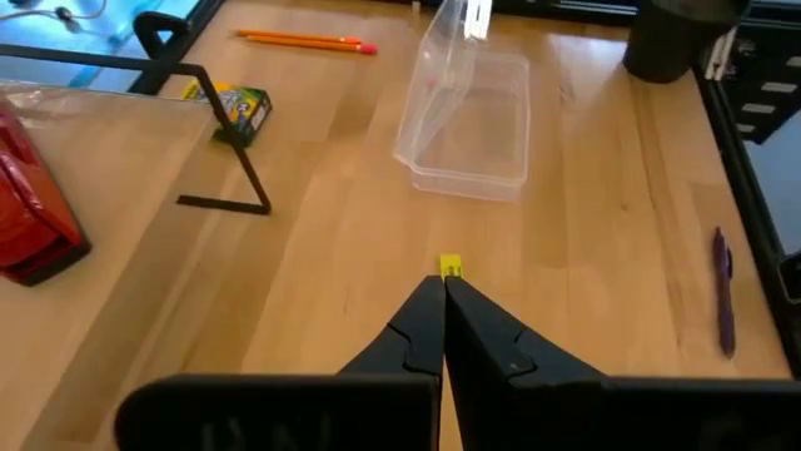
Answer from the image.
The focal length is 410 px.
(1) Suppose the lens is sharp at the distance of the tiny yellow block located at <448, 258>. Is the red stapler located at <43, 239> blurry from being in front of the focus or behind the focus?
Solution: in front of the focus
(2) If grasping right here misses the red stapler located at <43, 239>, should the retry be further to the right or left in the camera view?
Solution: left
(3) In a pixel editor, which arrow, right or left, would you hold to drag a marker placed on the red stapler located at <43, 239> over to the tiny yellow block located at <448, 258>?
Solution: right
(4) If the black frame rail located at <165, 68> were spun around to face directly away from the tiny yellow block located at <448, 258>, which side of the picture would it be facing, left or right?
Solution: left
(5) Suppose the gripper picks items starting from the bottom of the frame and working up. Which of the black frame rail located at <165, 68> or the red stapler located at <43, 239> does it pick second?
Solution: the black frame rail
